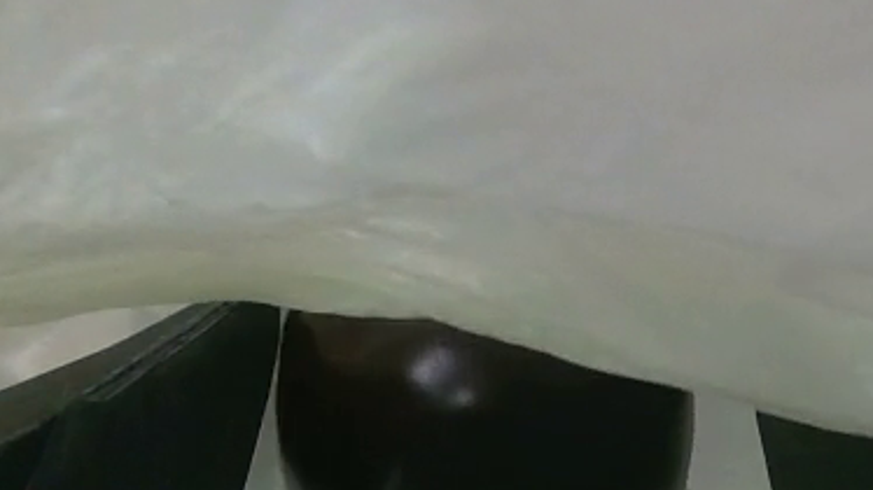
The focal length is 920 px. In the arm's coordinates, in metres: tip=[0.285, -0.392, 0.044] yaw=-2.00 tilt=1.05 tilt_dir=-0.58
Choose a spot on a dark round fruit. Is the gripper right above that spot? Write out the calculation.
Dark round fruit: pixel (479, 481)
Going straight down, the gripper lands at: (511, 305)
Gap right in the image ~ -0.009 m
Gap up in the image ~ -0.024 m
Image right, in the arm's axes = (cos(yaw), sin(yaw)) = (cos(-2.00), sin(-2.00)) = (-0.416, -0.909)
Image up, in the arm's axes = (-sin(yaw), cos(yaw)) = (0.909, -0.416)
Move = gap right * image right + gap up * image up = -0.009 * (-0.416, -0.909) + (-0.024) * (0.909, -0.416) = (-0.018, 0.018) m
Target = tip + move = (0.285, -0.392) + (-0.018, 0.018) = (0.267, -0.374) m
Distance to move = sqrt((-0.018)**2 + 0.018**2) = 0.025 m
Lined up (within 0.02 m)? 0.025 >= 0.02, so no
